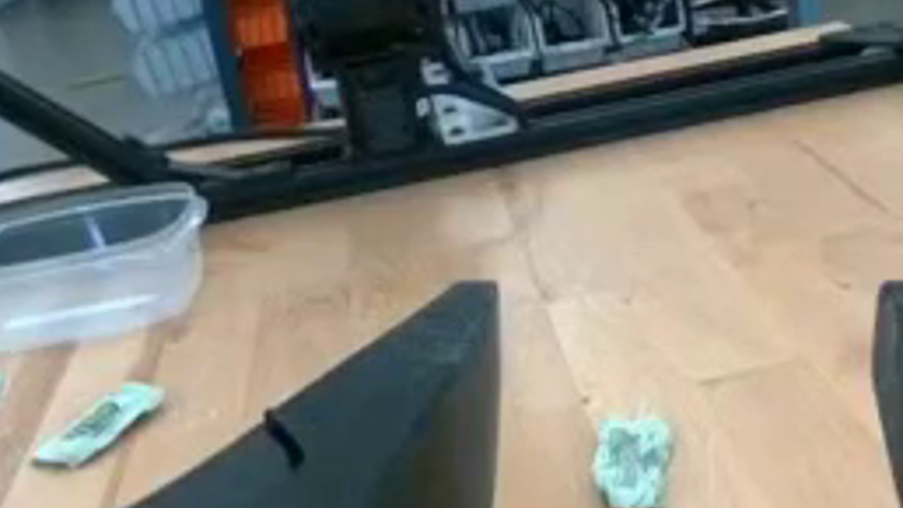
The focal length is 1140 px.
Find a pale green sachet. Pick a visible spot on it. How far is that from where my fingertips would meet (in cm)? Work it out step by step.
Where the fingertips would meet: at (685, 327), depth ≈ 10.9 cm
Pale green sachet: at (131, 404), depth ≈ 50.3 cm
Ahead = object depth − fingertip depth = 50.3 − 10.9 = 39.4 cm
Right of the fingertips ≈ -20.8 cm
Down from the fingertips ≈ 10.2 cm
Total distance = √(ahead² + right² + down²) = √(39.4² + (-20.8)² + 10.2²) = 45.7 cm
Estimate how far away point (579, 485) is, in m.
0.40
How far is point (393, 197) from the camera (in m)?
0.72
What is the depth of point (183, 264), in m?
0.56
